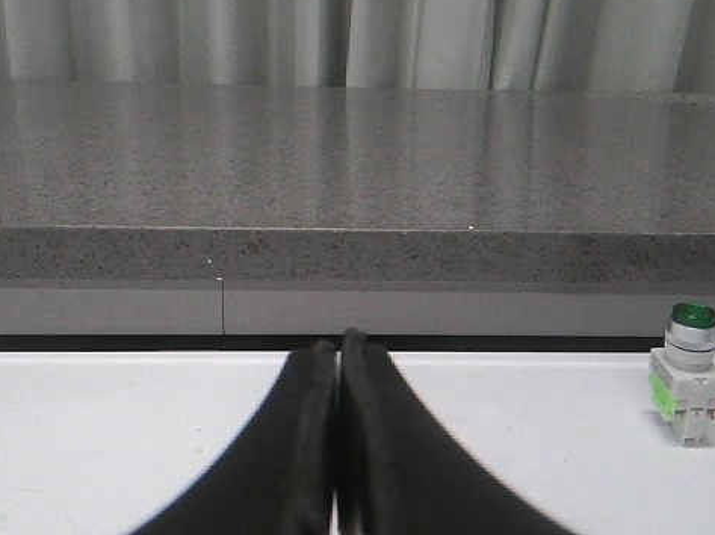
[request] How far off is the surface at (x=495, y=358) from whoever took this picture?
[A] 28.2 centimetres
[B] 106.1 centimetres
[C] 205.8 centimetres
[D] 54.7 centimetres
[reply] [D] 54.7 centimetres
[request] Let me know the depth of the surface at (x=318, y=452).
[A] 8.9 centimetres
[B] 4.0 centimetres
[C] 2.7 centimetres
[D] 6.0 centimetres
[reply] [A] 8.9 centimetres
[request] Estimate how far from the lens the surface at (x=100, y=26) is.
[A] 70.3 centimetres
[B] 160.7 centimetres
[C] 106.3 centimetres
[reply] [C] 106.3 centimetres
[request] What's the camera's distance to the surface at (x=268, y=27)?
[A] 109.5 centimetres
[B] 217.5 centimetres
[reply] [A] 109.5 centimetres
[request] How far is the surface at (x=549, y=9) from where the picture was taken?
[A] 212.9 centimetres
[B] 54.1 centimetres
[C] 107.3 centimetres
[D] 422.3 centimetres
[reply] [C] 107.3 centimetres
[request] Relative to the camera, is the surface at (x=303, y=34) nearer than the surface at (x=238, y=186)?
[A] Yes
[B] No
[reply] [B] No
